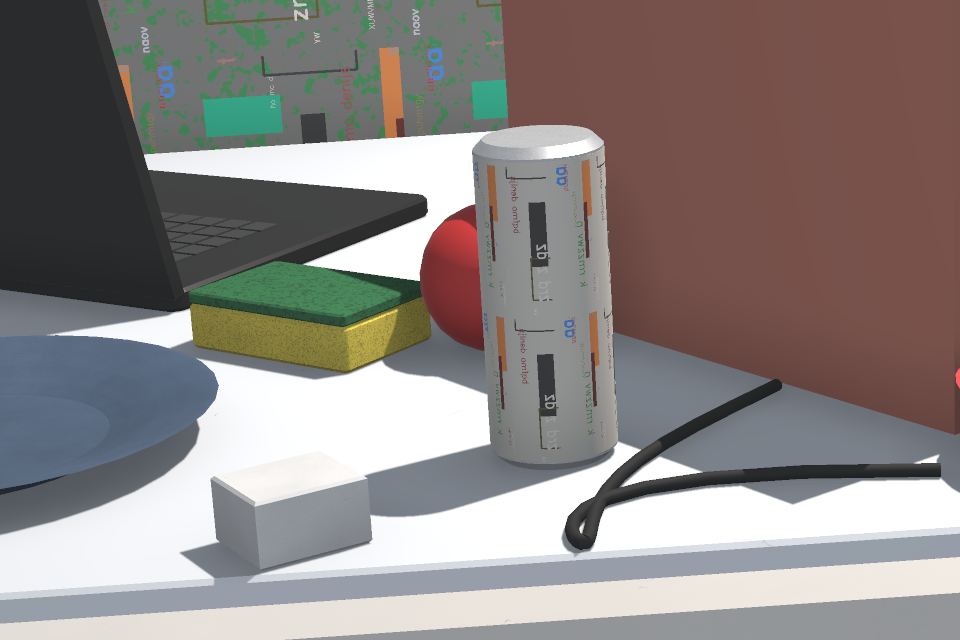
Question: Nearer to camera: the sponge at pixel x=310, y=316, or the block at pixel x=291, y=509? Reply in plain English.
Answer: From the camera's viewpoint, the closer of the sponge at pixel x=310, y=316 and the block at pixel x=291, y=509 is the block.

Question: Out of the point at x=164, y=166 and the can at pixel x=546, y=295, which is closer in? Reply in plain English.
Answer: When the point at x=164, y=166 and the can at pixel x=546, y=295 are compared by distance to the camera, the closer is the can at pixel x=546, y=295.

Question: Camera-to-point at x=95, y=154 range? Reply in plain English.
Answer: The depth of the point at x=95, y=154 is 119.3 centimeters.

Question: Of the point at x=330, y=520 and the point at x=436, y=342, which has the smaller depth? Reply in plain English.
Answer: Between the point at x=436, y=342 and the point at x=330, y=520, the nearer to the camera turns out to be the point at x=330, y=520.

Question: Quick one: depth of the point at x=429, y=267? Reply in plain English.
Answer: From the lens, the point at x=429, y=267 is about 109.9 centimeters away.

Question: how far away is the point at x=29, y=200 from the camera in this shot
Reply in plain English.
Answer: The camera is separated from the point at x=29, y=200 by 124.0 centimeters.

